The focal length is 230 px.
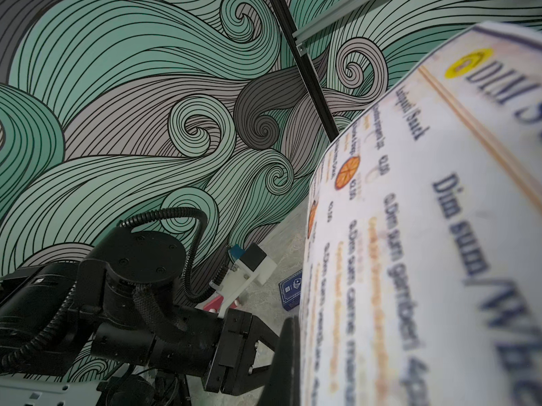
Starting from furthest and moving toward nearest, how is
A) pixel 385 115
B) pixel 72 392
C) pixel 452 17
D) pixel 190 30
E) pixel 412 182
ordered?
pixel 190 30 → pixel 452 17 → pixel 72 392 → pixel 385 115 → pixel 412 182

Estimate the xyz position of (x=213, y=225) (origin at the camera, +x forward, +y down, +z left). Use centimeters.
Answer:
(67.5, 5.9, 16.0)

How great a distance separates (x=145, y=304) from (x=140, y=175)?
1.479ft

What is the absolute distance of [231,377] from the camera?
0.226m

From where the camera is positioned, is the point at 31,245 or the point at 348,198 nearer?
the point at 348,198

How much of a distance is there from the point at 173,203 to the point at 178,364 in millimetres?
435

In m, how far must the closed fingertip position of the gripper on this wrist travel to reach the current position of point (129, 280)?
0.148

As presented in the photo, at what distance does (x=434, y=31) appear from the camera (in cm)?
41.4

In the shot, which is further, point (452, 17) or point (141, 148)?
point (141, 148)

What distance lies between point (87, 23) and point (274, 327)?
653mm

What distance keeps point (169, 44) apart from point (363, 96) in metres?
0.509

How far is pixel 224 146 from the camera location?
25.52 inches

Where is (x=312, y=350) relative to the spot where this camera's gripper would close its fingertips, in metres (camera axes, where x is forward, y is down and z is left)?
(-0.024, -0.007, -0.002)

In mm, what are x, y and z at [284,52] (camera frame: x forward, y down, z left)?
(679, -422, -44)

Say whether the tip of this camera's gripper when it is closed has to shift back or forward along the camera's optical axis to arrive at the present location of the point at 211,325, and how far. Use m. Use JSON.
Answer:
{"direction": "forward", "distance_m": 0.151}

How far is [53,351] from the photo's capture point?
0.686 feet

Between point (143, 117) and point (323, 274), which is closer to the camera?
point (323, 274)

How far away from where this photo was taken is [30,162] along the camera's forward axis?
18.75 inches

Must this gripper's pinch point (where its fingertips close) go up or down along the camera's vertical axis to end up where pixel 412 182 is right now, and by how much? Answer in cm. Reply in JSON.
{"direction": "up", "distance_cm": 5.5}

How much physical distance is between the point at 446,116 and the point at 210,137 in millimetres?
615

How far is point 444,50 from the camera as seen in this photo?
0.258ft

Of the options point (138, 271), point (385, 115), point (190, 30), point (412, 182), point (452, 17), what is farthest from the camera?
point (190, 30)

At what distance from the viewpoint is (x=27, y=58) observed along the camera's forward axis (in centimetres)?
44.9

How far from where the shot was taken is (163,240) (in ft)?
0.737

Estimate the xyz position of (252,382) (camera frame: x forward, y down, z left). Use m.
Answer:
(0.239, 0.171, 0.018)

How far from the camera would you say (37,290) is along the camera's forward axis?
21.9cm

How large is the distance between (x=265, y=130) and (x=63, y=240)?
525 millimetres
